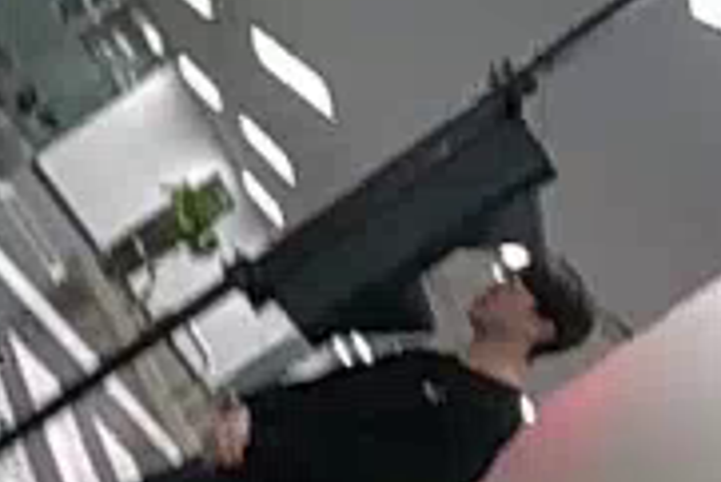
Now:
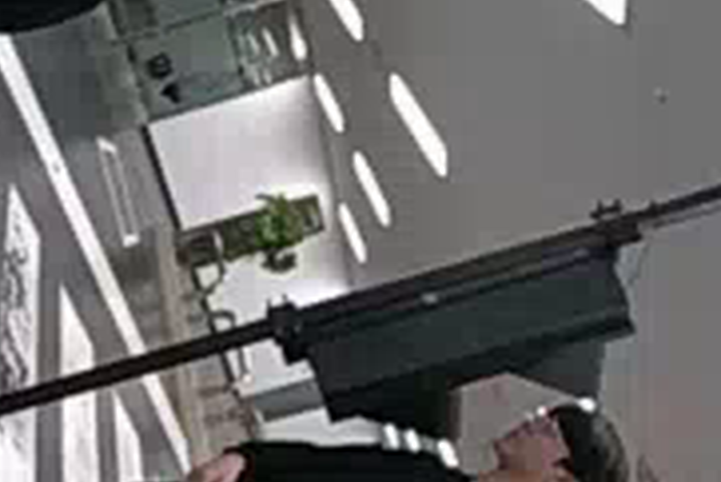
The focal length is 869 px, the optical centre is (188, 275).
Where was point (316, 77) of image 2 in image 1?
[180, 59]
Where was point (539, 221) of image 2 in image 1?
[432, 121]
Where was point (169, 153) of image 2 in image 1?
[64, 178]
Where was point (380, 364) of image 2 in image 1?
[344, 277]
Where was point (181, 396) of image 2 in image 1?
[156, 404]
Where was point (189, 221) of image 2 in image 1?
[104, 234]
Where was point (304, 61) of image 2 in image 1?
[163, 51]
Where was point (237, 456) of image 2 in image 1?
[241, 410]
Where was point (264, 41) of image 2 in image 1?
[118, 45]
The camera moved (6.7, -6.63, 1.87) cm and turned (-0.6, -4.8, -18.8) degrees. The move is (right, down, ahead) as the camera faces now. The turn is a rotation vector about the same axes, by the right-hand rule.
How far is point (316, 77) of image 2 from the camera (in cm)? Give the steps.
Match in image 1: (180, 59)
Lens distortion: small
Corrected for the turn = (180, 59) rotated by (0.6, 4.8, 18.8) degrees = (324, 69)
Disparity in x = 324 - 316 = 8 px, too small to triangulate
Depth by eye ~ 805.9 cm
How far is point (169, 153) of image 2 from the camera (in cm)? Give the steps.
Match in image 1: (64, 178)
Lens distortion: small
Corrected for the turn = (64, 178) rotated by (0.6, 4.8, 18.8) degrees = (175, 147)
Disparity in x = 175 - 169 = 6 px, too small to triangulate
Depth by eye ~ 826.1 cm
